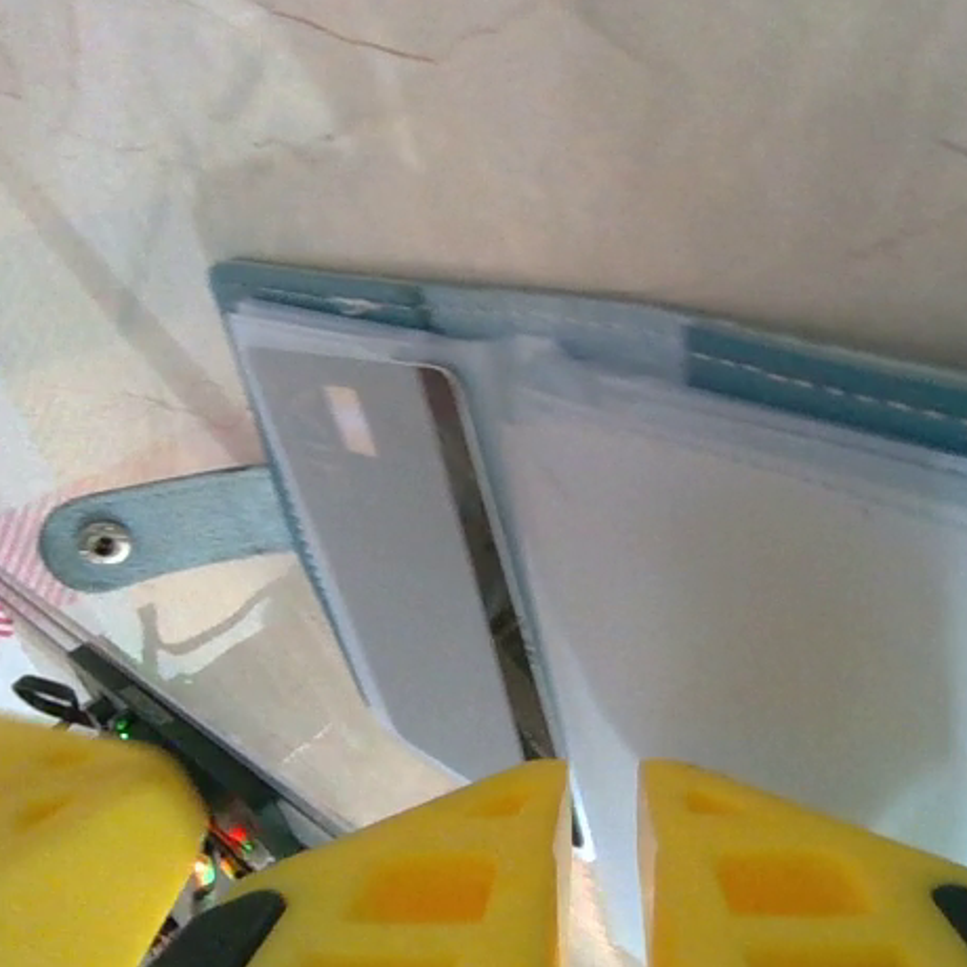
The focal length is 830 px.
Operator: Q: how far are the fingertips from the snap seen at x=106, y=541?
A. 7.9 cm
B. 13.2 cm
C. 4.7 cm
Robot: B
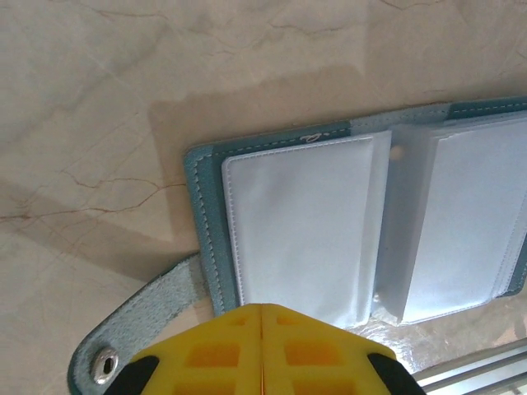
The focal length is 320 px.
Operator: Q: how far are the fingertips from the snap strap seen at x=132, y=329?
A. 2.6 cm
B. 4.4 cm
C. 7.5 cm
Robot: B
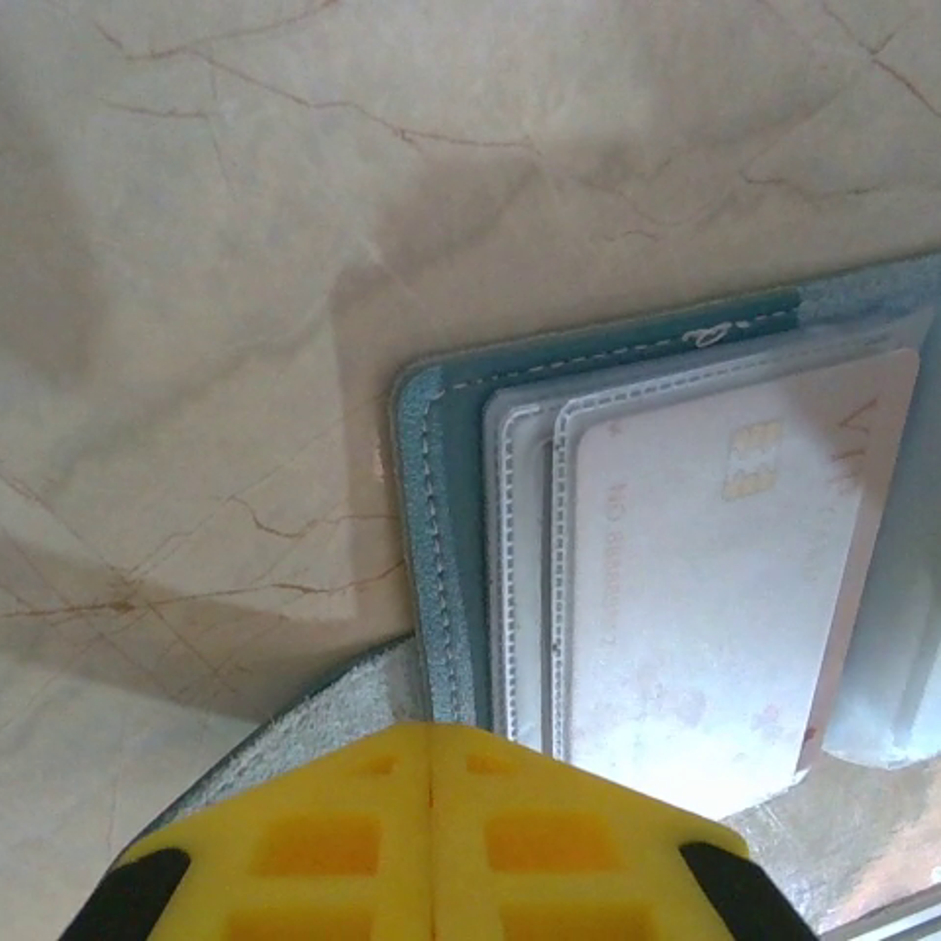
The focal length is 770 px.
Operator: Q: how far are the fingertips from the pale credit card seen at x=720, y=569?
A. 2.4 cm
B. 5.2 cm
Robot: B
